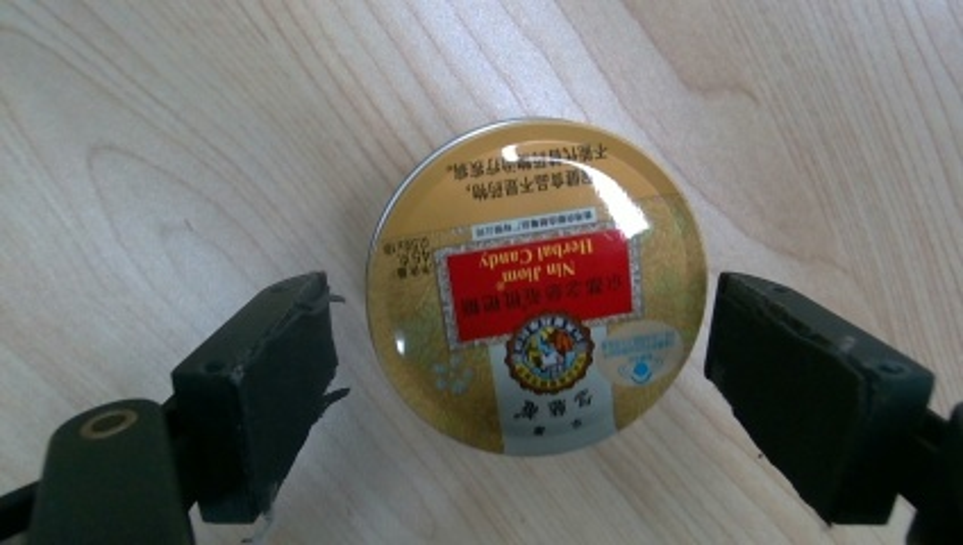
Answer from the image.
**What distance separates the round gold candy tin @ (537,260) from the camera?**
3.8 inches

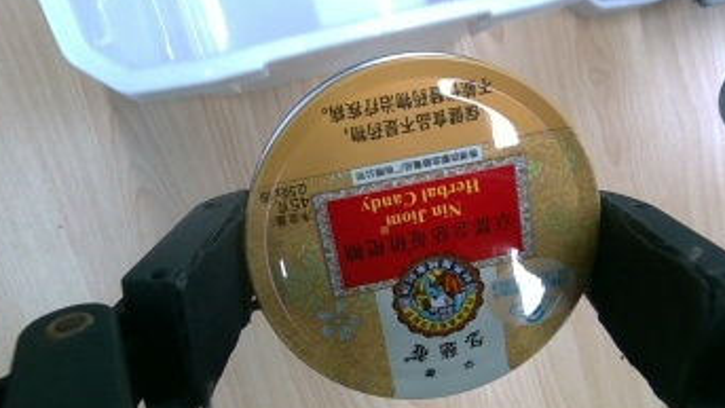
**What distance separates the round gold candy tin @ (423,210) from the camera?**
3.3 inches

